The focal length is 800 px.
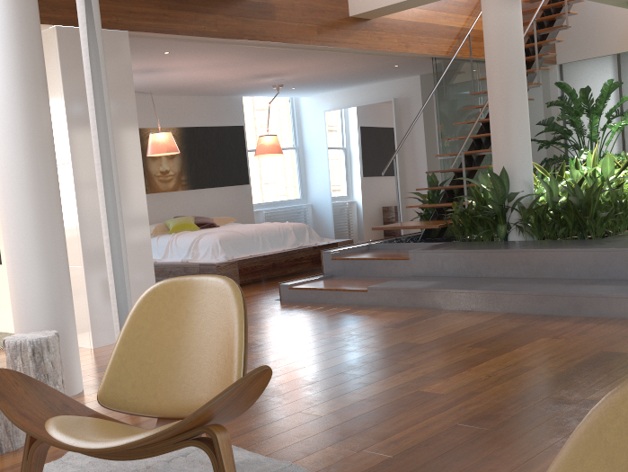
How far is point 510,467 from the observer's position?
9.04ft

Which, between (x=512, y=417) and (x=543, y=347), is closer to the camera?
(x=512, y=417)

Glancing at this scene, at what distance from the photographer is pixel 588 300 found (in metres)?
5.20

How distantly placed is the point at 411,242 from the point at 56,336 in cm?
451

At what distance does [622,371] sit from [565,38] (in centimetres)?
791

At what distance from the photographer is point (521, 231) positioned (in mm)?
6747

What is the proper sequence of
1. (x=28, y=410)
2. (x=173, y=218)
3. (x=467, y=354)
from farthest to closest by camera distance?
(x=173, y=218), (x=467, y=354), (x=28, y=410)

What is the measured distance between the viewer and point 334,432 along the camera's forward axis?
3.28 meters

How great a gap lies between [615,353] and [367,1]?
4546 millimetres

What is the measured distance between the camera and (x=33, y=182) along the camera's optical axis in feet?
13.6

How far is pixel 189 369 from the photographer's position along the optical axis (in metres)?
2.72

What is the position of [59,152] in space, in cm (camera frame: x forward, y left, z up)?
(560, 181, 60)

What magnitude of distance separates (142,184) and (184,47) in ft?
5.97

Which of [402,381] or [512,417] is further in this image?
[402,381]

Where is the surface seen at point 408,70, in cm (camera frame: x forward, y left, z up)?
(1054, -123, 216)

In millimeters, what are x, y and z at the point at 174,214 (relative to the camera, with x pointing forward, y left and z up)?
(10614, 1868, 289)

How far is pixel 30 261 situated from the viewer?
13.6ft

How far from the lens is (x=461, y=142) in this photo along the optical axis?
9.38 metres

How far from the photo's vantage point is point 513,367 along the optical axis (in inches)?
161

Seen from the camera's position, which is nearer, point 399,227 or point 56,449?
point 56,449

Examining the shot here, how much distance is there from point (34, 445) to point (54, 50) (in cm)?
375

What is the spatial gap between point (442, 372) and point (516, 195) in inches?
115

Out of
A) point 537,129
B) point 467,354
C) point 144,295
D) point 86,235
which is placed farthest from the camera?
point 537,129
